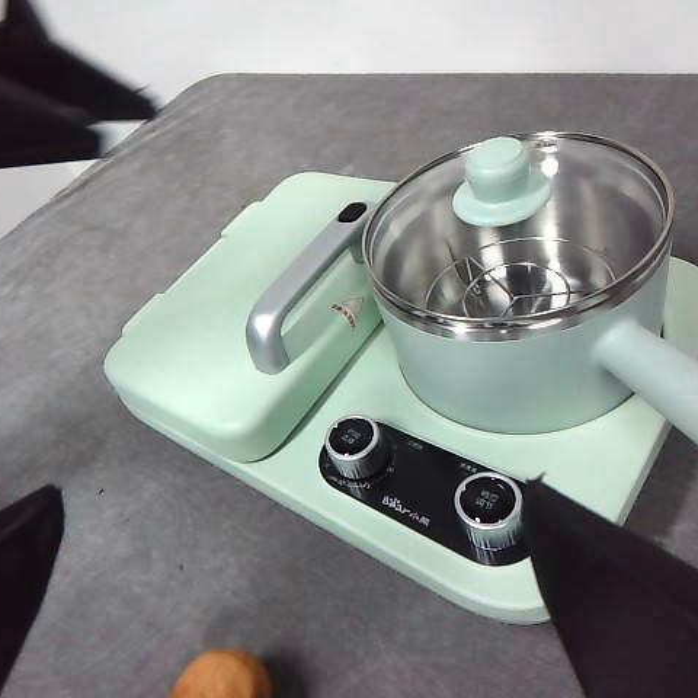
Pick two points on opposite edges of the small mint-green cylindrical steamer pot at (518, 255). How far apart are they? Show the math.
Physical size ≈ 14.3 cm
Edges: (408, 382), (664, 288)
Apparent size = √((664 − 408)² + (382 − 288)²) = 273 px
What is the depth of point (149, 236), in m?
0.784
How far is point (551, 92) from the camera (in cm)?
70.0
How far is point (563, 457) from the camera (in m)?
0.350
